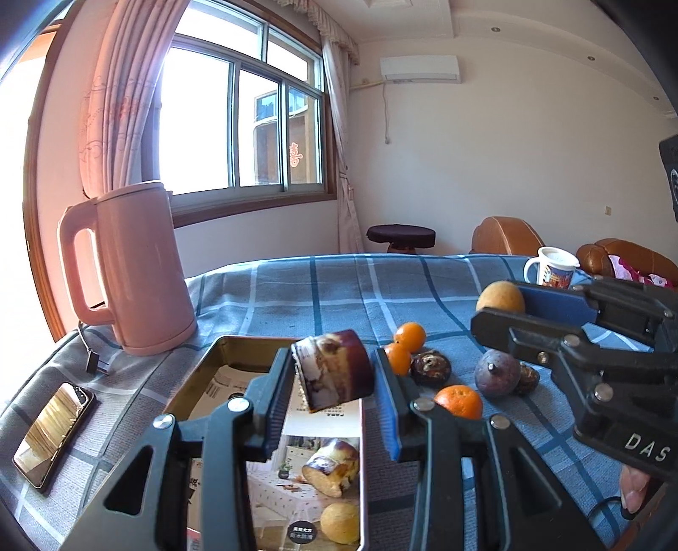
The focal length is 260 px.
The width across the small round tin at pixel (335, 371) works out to 3.0 cm.
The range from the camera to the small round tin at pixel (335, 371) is 10.3 cm.
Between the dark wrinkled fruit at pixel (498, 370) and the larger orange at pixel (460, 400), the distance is 5.5 cm.
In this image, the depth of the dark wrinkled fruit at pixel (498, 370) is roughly 19.4 cm.
